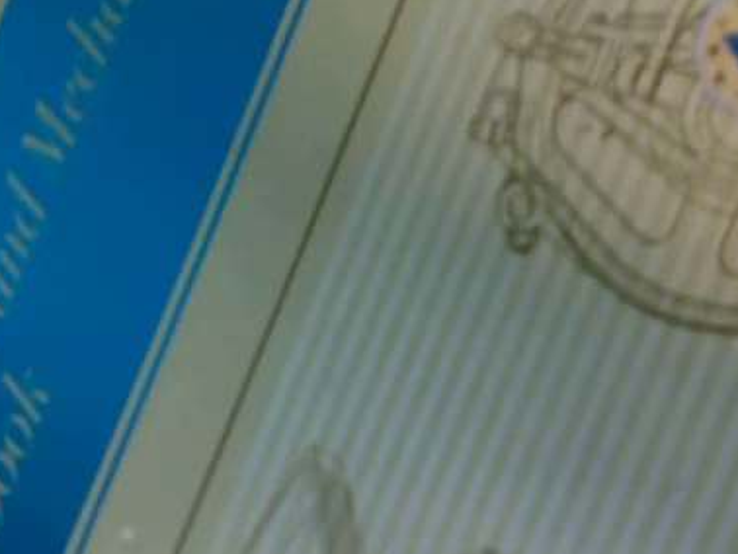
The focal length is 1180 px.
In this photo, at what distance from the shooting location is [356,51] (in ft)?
0.525

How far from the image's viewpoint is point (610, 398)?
0.144 m

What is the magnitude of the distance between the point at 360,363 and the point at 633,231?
0.039m

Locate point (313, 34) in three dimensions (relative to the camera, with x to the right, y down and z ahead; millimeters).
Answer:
(-8, -33, 162)

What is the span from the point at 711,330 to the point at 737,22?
0.038 meters

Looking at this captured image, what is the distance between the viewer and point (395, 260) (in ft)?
0.509

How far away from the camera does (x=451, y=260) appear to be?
0.501 feet

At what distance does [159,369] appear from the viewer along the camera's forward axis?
16.5 cm

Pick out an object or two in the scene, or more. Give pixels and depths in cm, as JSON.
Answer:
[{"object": "cover", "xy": [600, 359], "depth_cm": 14.5}]

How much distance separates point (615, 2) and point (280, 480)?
76 millimetres

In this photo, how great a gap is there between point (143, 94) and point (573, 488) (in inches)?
3.20

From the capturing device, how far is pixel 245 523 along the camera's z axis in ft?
0.522

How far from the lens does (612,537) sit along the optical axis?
0.142m

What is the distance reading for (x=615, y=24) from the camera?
14.9 centimetres

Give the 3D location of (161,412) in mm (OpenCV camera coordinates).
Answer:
(-28, 19, 165)
